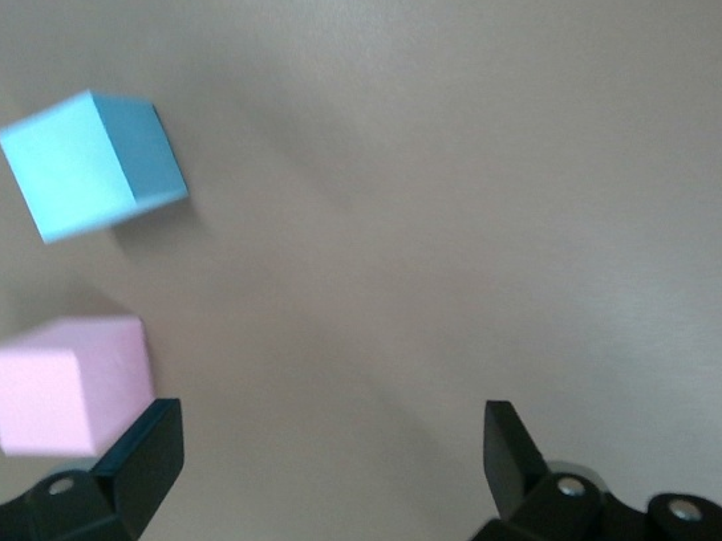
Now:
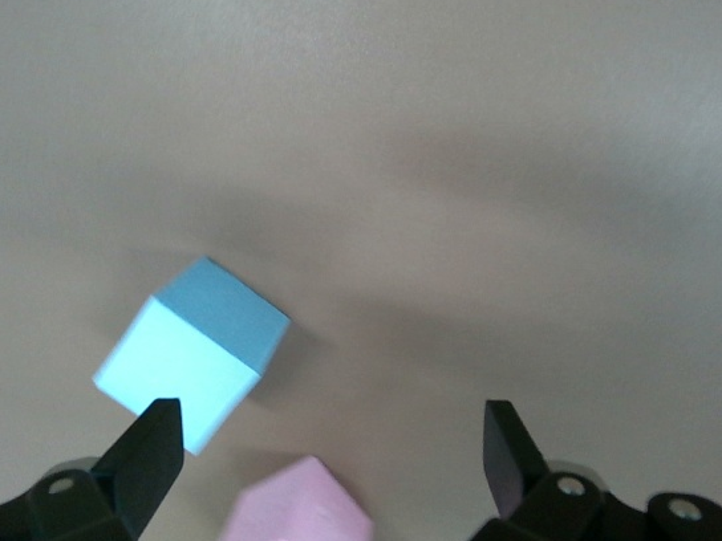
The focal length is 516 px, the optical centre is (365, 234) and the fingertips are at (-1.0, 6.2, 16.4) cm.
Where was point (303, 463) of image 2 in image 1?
[127, 320]
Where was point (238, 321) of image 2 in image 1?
[145, 159]
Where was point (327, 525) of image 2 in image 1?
[116, 375]
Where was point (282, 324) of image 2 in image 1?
[178, 189]
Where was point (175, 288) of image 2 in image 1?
[111, 100]
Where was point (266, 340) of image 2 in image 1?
[159, 189]
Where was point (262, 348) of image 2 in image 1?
[152, 192]
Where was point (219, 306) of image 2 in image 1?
[137, 139]
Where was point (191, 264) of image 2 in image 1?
[136, 98]
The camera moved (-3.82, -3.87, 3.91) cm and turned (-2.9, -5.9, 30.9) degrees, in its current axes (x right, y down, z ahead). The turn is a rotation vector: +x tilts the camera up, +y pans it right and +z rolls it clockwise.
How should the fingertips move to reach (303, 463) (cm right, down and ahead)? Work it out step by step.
Same point in image 1: (127, 320)
Lens distortion: small
Without the rotation = (127, 320) rotated by (2.9, 5.9, -30.9) degrees = (255, 383)
Shift in y = 383 - 463 = -80 px
Pixels from centre = 383 - 234 = 149 px
Depth = (focal length * move down - pixels from centre * move ahead) / shift = (516 * (-3.87) - 149 * 3.91) / (-80) = (-1996.92 - 582.59) / (-80) = -2579.51 / (-80) = 32.2 cm
Right of the camera = (x - centre x) * depth / focal length = (303 - 365) * 32.2 / 516 = -3.9 cm
Down from the camera = (y - centre y) * depth / focal length = (463 - 234) * 32.2 / 516 = 14.3 cm
From the fingertips = (right, down, depth) - fingertips = (-3.9, 14.3, 32.2) - (-1.0, 6.2, 16.4) = (-2.9, 8.1, 15.8) cm
If I closed now, would that point be between the fingertips? no
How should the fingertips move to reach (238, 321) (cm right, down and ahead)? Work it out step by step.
Same point in image 1: (145, 159)
Lens distortion: small
Without the rotation = (145, 159) rotated by (2.9, 5.9, -30.9) degrees = (189, 243)
Shift in y = 243 - 321 = -78 px
Pixels from centre = 243 - 234 = 9 px
Depth = (focal length * move down - pixels from centre * move ahead) / shift = (516 * (-3.87) - 9 * 3.91) / (-78) = (-1996.92 - 35.19) / (-78) = -2032.11 / (-78) = 26.1 cm
Right of the camera = (x - centre x) * depth / focal length = (238 - 365) * 26.1 / 516 = -6.4 cm
Down from the camera = (y - centre y) * depth / focal length = (321 - 234) * 26.1 / 516 = 4.4 cm
From the fingertips = (right, down, depth) - fingertips = (-6.4, 4.4, 26.1) - (-1.0, 6.2, 16.4) = (-5.4, -1.8, 9.7) cm
If I closed now, would that point be between the fingertips? no
